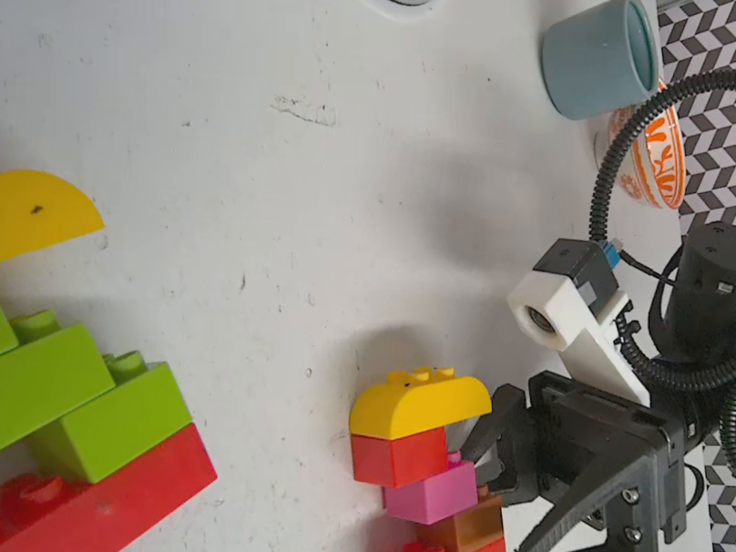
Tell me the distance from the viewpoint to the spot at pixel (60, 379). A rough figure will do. 179 mm
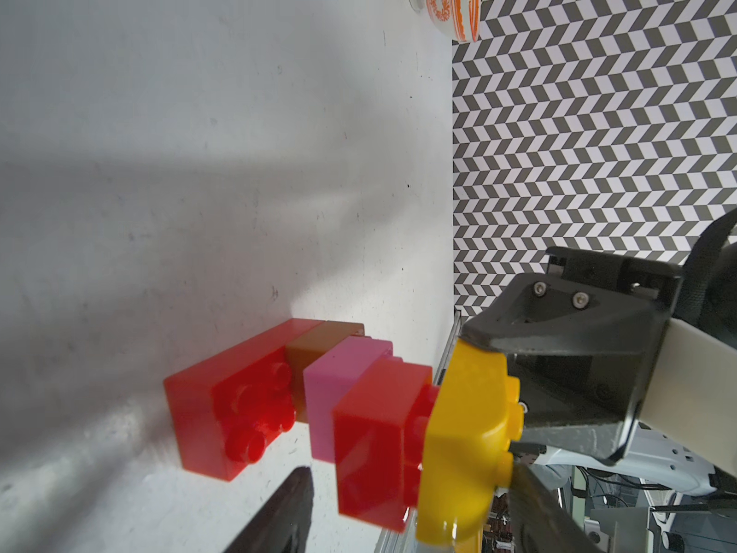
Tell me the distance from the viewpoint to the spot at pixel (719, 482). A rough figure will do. 293 mm
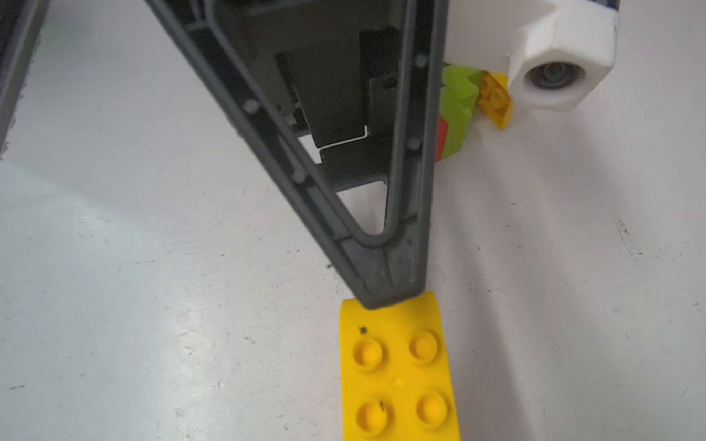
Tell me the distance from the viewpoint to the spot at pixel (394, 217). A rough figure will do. 79 mm
